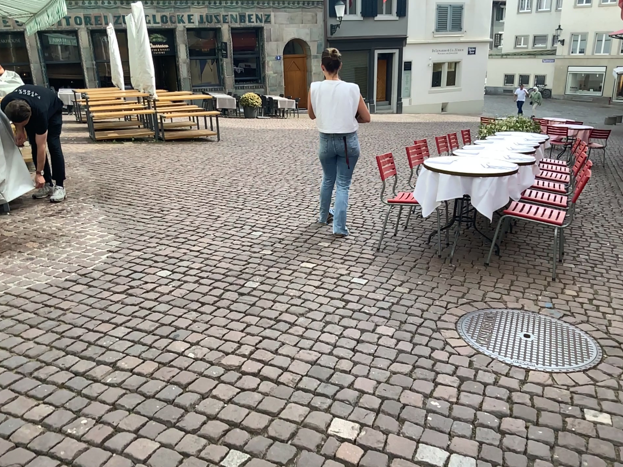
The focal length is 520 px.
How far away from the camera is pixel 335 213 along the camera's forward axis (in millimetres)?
4722

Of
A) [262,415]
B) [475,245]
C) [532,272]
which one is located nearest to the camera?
[262,415]

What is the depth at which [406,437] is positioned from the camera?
2010 mm

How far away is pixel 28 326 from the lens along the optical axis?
2.74m

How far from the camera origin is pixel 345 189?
15.2 ft

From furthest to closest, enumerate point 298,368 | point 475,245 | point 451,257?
point 475,245 → point 451,257 → point 298,368

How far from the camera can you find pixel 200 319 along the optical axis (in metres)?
2.89

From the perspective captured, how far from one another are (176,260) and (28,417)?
6.03 ft

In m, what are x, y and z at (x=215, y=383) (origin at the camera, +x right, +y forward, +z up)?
(-0.42, 2.30, -0.66)

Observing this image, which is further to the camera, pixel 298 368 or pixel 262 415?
pixel 298 368

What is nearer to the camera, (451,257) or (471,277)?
(471,277)

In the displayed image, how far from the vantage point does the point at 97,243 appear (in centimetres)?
412

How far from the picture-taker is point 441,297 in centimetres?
337

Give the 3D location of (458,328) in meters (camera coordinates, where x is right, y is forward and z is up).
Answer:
(0.82, 2.92, -0.53)

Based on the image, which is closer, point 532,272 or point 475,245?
point 532,272

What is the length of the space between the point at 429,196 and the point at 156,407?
2.63 metres

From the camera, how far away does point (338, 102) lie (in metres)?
4.29

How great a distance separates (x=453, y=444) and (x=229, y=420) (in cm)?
86

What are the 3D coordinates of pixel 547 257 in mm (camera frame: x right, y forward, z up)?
(1921, 4291, -199)

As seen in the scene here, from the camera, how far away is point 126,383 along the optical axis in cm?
227

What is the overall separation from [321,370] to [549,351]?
1.21 m

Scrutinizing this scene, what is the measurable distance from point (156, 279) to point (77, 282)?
0.49m

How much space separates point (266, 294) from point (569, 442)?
182cm
